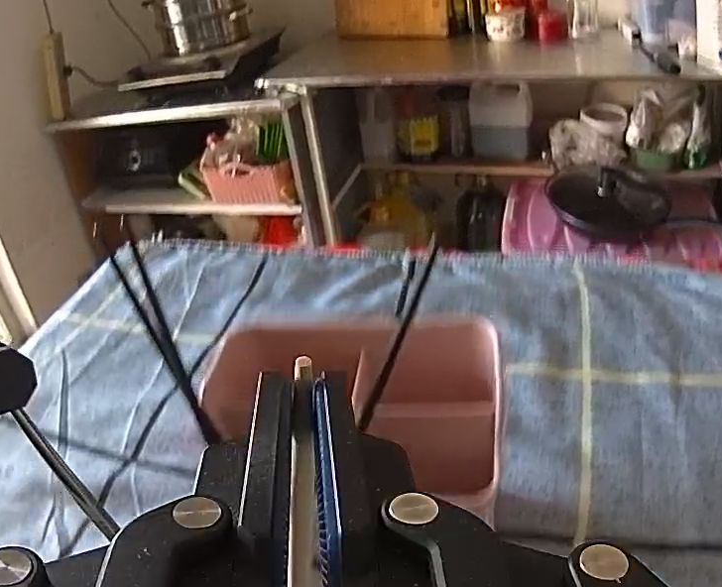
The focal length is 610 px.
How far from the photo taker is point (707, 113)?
4.287 ft

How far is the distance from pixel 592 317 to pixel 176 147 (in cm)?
130.7

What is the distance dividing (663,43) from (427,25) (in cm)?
60.1

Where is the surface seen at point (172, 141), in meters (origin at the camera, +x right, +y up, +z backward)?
(-0.501, 0.403, -1.538)

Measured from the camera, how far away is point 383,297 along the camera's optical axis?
0.578 meters

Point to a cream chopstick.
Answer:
(298,574)

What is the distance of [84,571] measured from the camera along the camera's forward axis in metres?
0.072

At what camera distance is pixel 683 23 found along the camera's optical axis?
1.126 m

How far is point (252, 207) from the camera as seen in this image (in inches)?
56.92

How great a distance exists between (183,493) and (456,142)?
133.9cm

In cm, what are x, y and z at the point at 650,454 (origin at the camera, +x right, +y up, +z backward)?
(20.3, -11.5, -38.3)

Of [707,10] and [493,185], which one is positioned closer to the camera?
[707,10]

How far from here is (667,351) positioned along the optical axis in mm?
462

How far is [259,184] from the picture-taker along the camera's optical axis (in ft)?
4.571

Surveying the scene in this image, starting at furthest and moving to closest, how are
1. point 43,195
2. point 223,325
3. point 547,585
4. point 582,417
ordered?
point 43,195
point 223,325
point 582,417
point 547,585

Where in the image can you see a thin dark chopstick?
[60, 469]

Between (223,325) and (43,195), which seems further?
(43,195)

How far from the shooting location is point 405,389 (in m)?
0.341

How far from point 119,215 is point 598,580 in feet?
5.982
